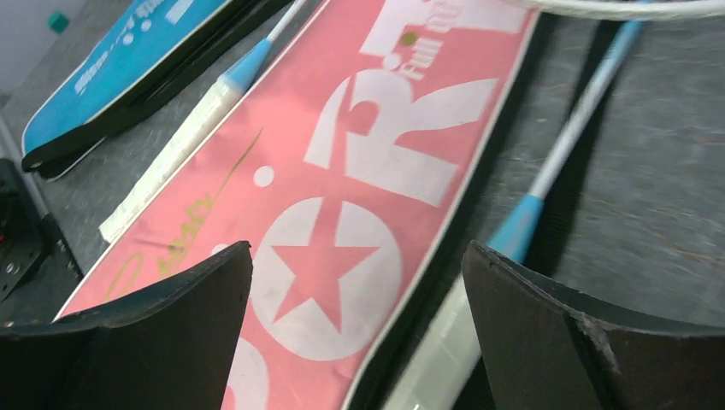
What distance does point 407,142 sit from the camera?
22.1 centimetres

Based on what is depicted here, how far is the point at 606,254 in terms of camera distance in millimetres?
175

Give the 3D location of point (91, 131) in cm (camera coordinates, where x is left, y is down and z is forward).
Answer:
(27.3, -7.6, 37.2)

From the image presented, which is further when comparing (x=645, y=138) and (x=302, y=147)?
(x=302, y=147)

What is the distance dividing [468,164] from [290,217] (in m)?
0.11

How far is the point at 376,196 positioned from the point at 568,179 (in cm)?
10.3

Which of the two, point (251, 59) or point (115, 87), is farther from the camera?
point (115, 87)

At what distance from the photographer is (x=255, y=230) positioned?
0.25m

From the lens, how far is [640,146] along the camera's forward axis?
18.3 cm

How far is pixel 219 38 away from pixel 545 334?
37.7 cm

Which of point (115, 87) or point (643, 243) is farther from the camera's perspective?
point (115, 87)

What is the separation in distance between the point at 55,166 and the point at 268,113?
28.6 cm

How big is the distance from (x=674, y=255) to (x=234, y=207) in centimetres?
24.9

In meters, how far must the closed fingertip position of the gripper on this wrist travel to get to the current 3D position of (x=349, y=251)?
0.06

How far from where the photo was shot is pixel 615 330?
62 millimetres

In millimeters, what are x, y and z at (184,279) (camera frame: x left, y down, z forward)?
(48, 20, 100)

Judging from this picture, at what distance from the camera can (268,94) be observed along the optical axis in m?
0.28

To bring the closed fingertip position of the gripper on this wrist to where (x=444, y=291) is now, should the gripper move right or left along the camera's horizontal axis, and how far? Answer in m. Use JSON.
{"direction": "right", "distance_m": 0.045}

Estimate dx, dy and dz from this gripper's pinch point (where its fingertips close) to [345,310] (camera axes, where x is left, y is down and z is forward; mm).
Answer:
(6, 39, 50)

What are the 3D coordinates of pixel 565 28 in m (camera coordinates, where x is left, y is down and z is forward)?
(-0.122, -0.106, 0.219)

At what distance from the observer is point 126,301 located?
0.09 m

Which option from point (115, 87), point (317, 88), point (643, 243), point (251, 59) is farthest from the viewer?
point (115, 87)

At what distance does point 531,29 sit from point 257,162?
19.4cm

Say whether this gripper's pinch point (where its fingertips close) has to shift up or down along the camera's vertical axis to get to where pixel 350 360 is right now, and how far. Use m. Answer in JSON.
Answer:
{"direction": "down", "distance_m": 0.062}

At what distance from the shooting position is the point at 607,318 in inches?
2.84

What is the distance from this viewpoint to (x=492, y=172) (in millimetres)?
209

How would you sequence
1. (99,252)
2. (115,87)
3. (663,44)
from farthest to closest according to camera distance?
(115,87), (99,252), (663,44)
